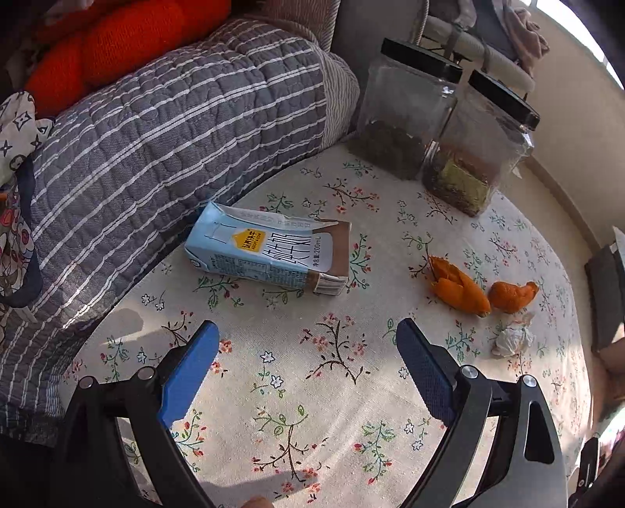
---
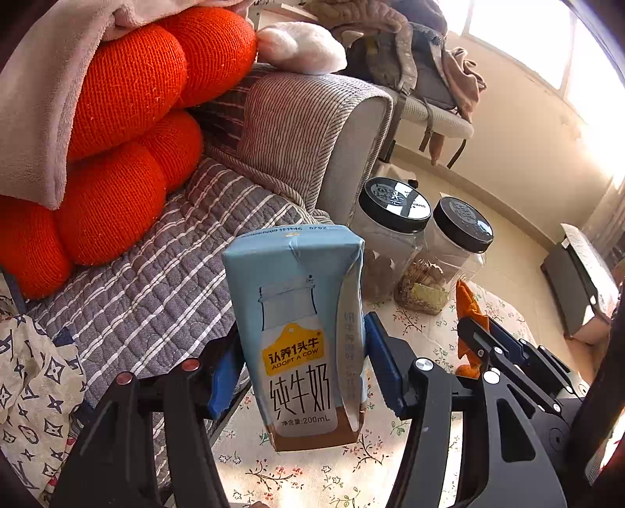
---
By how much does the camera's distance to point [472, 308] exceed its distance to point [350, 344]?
2.3 in behind.
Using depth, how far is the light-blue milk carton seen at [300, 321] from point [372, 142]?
Around 14.6 in.
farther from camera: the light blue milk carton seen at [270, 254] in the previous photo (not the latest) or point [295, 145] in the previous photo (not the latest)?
Point [295, 145] in the previous photo (not the latest) is deeper.
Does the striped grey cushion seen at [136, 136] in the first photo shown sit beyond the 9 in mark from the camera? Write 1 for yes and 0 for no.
0
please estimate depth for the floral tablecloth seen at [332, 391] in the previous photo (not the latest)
I'd say 6.0 in.
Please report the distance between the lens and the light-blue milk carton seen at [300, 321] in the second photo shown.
Somewhere near 3.5 in.
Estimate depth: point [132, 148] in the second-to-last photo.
4.6 in, roughly.
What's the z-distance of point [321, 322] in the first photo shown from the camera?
Around 7.0 in.
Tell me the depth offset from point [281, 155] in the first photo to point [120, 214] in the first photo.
That's about -4.1 in.
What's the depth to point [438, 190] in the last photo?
The depth is 51.2 in.
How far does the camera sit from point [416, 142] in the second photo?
It's 56.2 in away.
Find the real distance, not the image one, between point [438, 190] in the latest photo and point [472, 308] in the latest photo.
Close to 55.5 in.
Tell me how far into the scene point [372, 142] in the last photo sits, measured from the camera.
Depth: 14.4 in.
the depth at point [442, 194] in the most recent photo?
50.7 in.
